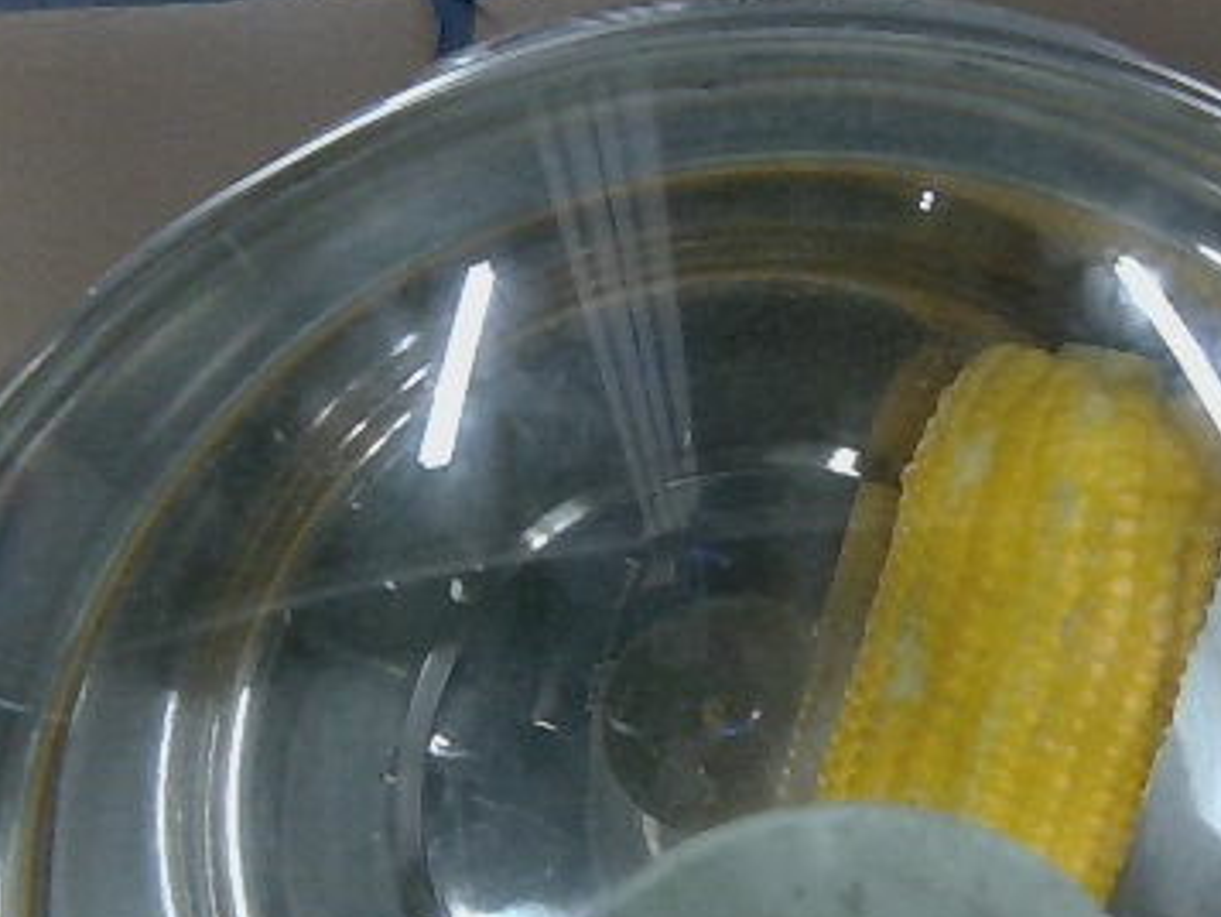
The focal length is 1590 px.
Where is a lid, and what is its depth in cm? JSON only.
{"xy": [367, 593], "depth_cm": 25.5}
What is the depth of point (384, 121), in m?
0.187
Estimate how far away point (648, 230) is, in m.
0.221
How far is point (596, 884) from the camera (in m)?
0.289
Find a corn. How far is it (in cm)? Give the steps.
Pixel: (1065, 511)
Endpoints: (886, 552), (1189, 650)
Size in pixels = √((1189 − 886)² + (650 − 552)²) = 318 px
True size ≈ 4.9 cm
Depth = focal length × true size / size in pixels = 1590 × 4.9 / 318 = 24.5 cm
